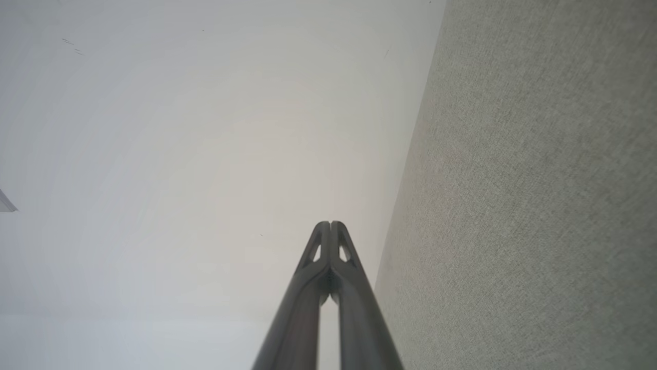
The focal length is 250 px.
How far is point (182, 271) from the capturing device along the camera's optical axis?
27.50 inches

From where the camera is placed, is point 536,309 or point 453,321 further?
point 453,321

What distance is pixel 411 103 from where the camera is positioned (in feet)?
1.810

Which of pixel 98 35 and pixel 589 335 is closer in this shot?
pixel 589 335

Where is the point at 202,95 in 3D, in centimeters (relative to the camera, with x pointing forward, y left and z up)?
(49.5, 24.6, 17.6)

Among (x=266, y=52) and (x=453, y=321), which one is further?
(x=266, y=52)

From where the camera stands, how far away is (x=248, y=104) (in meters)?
0.508

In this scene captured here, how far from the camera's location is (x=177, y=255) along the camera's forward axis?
670 mm

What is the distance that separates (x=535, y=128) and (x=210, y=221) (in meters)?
0.654

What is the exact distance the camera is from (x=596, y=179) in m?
0.111

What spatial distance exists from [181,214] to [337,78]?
0.485 metres

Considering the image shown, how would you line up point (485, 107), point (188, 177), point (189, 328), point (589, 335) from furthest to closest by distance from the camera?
point (189, 328) → point (188, 177) → point (485, 107) → point (589, 335)

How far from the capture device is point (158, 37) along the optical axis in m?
0.438

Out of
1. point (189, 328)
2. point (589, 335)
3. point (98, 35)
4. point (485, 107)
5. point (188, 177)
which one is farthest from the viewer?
point (189, 328)

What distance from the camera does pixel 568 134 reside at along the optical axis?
12.4cm

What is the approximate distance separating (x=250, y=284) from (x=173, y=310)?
26.3cm

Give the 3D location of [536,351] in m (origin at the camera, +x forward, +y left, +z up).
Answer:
(0.144, -0.125, -0.099)

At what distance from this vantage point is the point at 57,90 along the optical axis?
451 millimetres

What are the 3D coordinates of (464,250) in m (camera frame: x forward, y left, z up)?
(0.216, -0.118, -0.056)

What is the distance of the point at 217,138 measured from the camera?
1.751 feet

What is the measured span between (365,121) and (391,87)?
0.286 feet

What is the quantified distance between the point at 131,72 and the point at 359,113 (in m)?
0.442

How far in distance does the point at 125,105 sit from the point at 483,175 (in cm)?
61.1
